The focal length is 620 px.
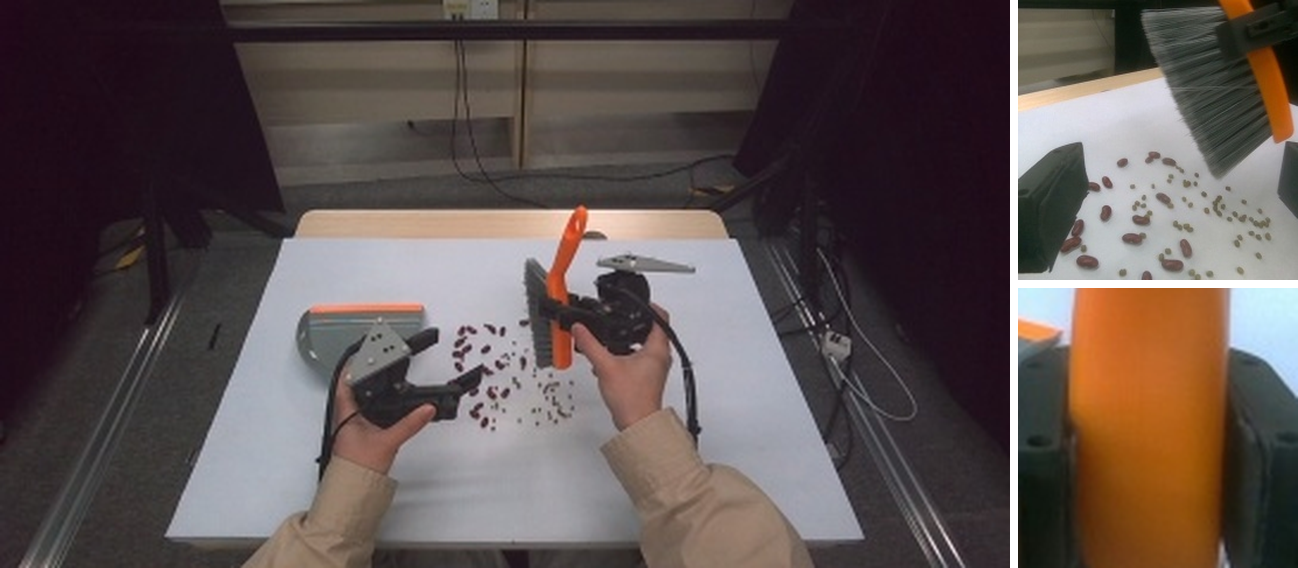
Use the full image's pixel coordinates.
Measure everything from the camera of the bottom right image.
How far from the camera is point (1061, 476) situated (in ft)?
0.25

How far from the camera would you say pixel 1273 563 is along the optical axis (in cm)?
8.2

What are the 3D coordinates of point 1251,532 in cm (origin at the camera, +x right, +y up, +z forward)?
(1.2, -1.3, 8.3)

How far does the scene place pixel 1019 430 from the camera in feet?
0.26

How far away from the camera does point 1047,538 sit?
7.8 centimetres

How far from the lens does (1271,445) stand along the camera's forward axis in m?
0.08

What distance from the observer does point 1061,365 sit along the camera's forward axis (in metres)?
0.10

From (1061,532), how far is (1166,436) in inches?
0.74

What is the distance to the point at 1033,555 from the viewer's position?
79 mm

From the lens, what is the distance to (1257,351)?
1.013 feet

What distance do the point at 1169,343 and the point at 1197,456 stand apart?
16 mm

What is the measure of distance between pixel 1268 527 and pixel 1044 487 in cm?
2.8

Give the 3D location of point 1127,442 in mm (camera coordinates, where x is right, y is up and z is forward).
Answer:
(-4, -2, 84)

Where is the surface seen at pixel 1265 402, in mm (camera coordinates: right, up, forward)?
(15, 4, 88)

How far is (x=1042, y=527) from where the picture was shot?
7.7 centimetres
